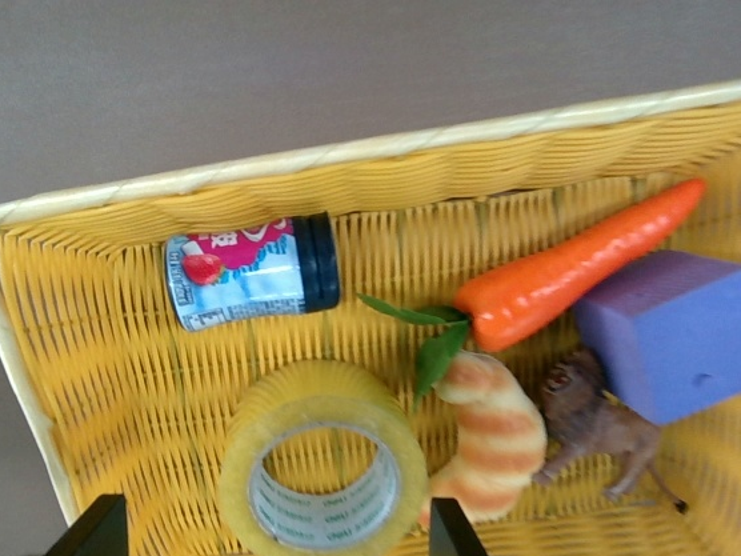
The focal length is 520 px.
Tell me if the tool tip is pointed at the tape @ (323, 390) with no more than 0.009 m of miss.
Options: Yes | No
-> No
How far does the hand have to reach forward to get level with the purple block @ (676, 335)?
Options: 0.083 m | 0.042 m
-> 0.083 m
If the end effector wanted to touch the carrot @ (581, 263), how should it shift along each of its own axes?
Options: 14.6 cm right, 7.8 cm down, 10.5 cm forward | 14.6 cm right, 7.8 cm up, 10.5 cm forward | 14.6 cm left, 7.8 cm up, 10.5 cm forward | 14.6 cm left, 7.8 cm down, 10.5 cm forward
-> 14.6 cm right, 7.8 cm up, 10.5 cm forward
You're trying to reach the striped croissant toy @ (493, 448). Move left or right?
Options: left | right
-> right
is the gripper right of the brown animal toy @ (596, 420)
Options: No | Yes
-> No
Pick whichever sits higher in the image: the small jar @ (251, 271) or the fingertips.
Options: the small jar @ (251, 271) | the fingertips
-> the small jar @ (251, 271)
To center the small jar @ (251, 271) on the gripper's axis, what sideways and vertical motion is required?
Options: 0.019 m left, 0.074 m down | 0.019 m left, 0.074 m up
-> 0.019 m left, 0.074 m up
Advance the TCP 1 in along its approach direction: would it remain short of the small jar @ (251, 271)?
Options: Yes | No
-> Yes
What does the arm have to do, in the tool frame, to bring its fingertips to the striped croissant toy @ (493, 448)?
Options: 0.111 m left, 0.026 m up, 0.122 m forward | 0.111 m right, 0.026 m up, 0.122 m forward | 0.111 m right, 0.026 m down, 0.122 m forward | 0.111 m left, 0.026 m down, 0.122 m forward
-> 0.111 m right, 0.026 m down, 0.122 m forward
